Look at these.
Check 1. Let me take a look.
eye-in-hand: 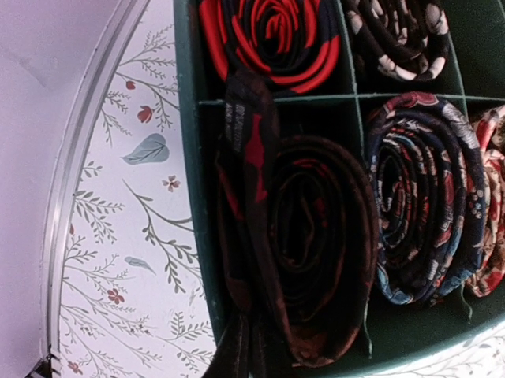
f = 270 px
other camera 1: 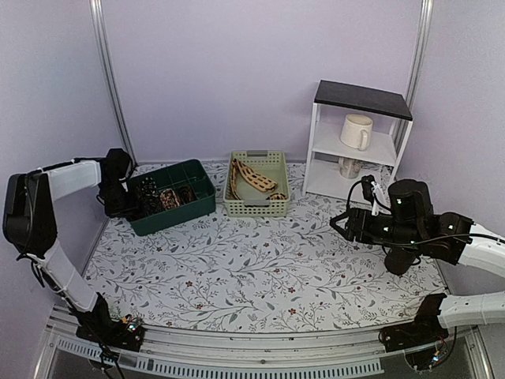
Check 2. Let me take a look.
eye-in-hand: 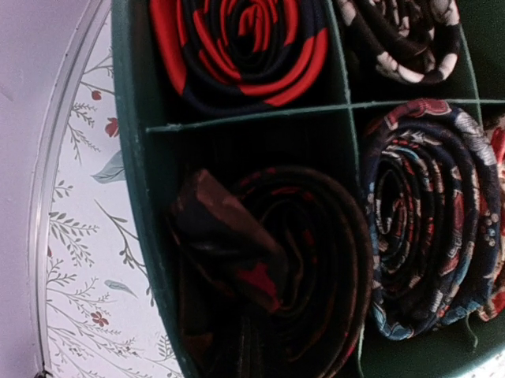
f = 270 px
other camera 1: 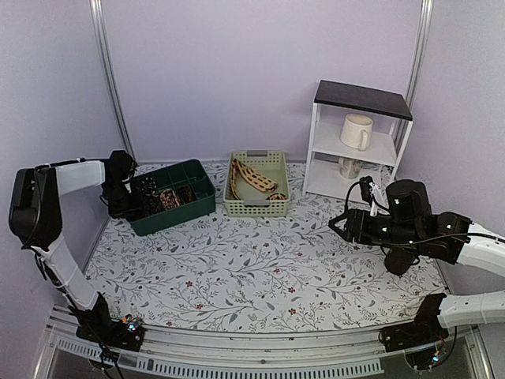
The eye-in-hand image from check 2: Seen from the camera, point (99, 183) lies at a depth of six inches.
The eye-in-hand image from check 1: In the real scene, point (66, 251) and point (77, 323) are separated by three inches, point to point.
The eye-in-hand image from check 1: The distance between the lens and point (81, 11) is six inches.
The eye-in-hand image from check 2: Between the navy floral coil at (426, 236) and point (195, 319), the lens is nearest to point (195, 319).
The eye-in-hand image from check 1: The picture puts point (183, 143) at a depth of three inches.
